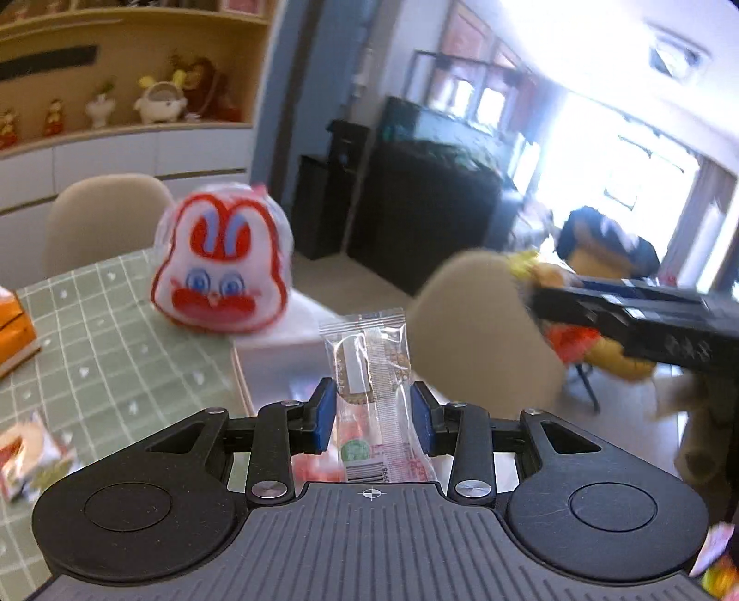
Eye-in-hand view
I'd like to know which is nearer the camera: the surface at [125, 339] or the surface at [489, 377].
It looks like the surface at [125, 339] is nearer.
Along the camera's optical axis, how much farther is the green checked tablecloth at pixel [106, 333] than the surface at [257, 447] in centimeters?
It's 33.3 cm farther away.
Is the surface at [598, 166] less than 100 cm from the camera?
no
